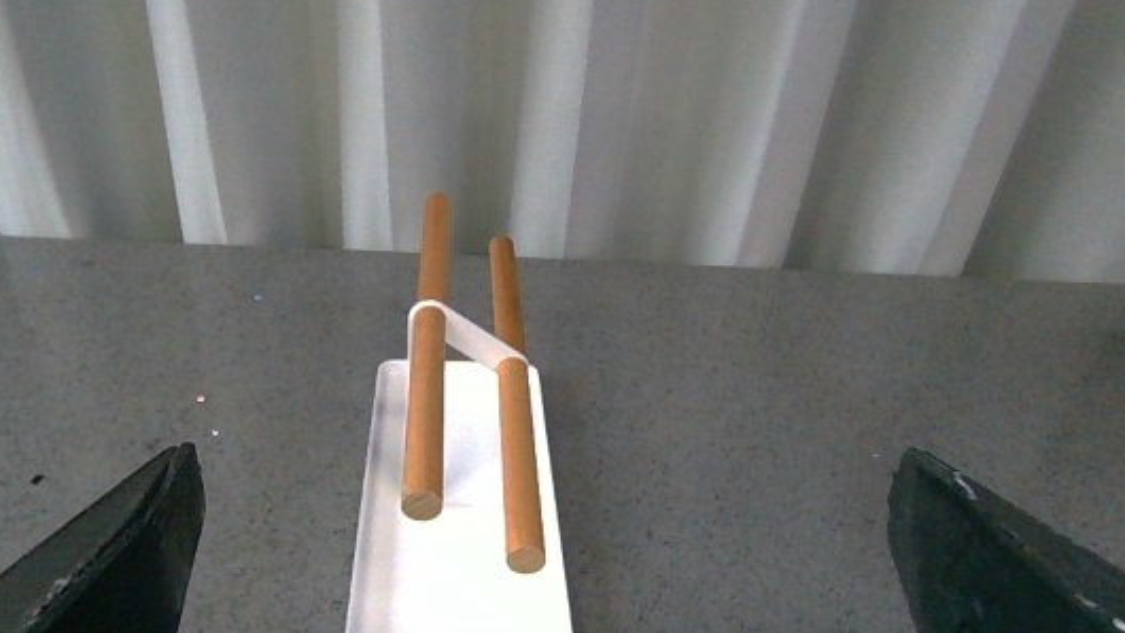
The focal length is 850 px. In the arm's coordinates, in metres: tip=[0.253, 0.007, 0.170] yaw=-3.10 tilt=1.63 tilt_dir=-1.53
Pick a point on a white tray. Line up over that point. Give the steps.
White tray: pixel (448, 629)
Going straight down, the gripper lands: below the image
Offset right in the image ≈ -0.005 m
Offset up in the image ≈ 0.208 m
Image right, in the arm's axes = (cos(yaw), sin(yaw)) = (cos(-3.10), sin(-3.10)) = (-0.999, -0.042)
Image up, in the arm's axes = (-sin(yaw), cos(yaw)) = (0.042, -0.999)
Move = offset right × image right + offset up × image up = -0.005 × (-0.999, -0.042) + 0.208 × (0.042, -0.999) = (0.014, -0.208) m
Target = tip + move = (0.253, 0.007) + (0.014, -0.208) = (0.267, -0.201) m
Distance to move = √(0.014² + (-0.208)²) = 0.208 m
Already lined up (within 0.02 m)? 0.208 ≥ 0.02, so no
